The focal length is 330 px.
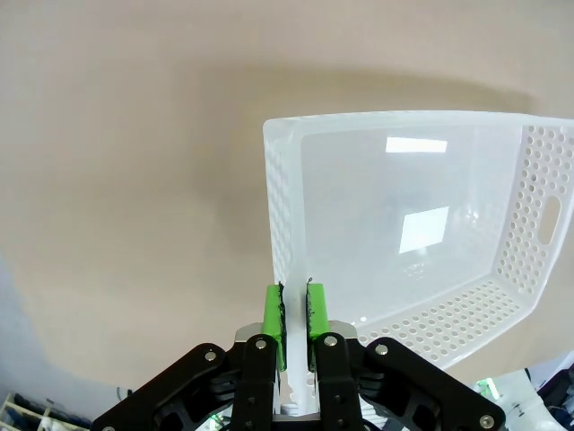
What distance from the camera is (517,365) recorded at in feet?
1.482

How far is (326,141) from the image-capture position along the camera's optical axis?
20.4 centimetres

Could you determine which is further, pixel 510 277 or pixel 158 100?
pixel 510 277

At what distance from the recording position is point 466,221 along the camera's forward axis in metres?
0.271

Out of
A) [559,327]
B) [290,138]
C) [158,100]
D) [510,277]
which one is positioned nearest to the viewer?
[290,138]

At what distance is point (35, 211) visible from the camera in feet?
0.851

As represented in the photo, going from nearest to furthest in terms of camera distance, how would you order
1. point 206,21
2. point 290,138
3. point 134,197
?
point 290,138 → point 206,21 → point 134,197

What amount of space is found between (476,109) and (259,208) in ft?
0.707

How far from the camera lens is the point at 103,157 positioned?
245mm

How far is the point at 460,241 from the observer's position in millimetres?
277

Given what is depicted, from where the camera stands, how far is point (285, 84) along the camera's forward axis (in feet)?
0.759

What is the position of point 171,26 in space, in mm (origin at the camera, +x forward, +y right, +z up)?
(203, -86, 145)

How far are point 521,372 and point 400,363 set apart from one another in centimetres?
85.0

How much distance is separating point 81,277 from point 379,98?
339 mm

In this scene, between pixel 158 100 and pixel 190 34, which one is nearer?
pixel 190 34

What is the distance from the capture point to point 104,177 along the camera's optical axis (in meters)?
0.253

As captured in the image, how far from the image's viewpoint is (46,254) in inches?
11.08

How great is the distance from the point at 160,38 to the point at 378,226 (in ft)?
0.728

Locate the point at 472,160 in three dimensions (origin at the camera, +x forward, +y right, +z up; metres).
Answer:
(0.248, 0.161, 0.052)

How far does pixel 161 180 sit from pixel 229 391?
201 millimetres

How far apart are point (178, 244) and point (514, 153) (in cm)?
33.2

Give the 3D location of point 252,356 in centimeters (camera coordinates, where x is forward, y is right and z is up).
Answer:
(10.1, -1.1, -4.5)

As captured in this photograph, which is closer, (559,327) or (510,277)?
(510,277)
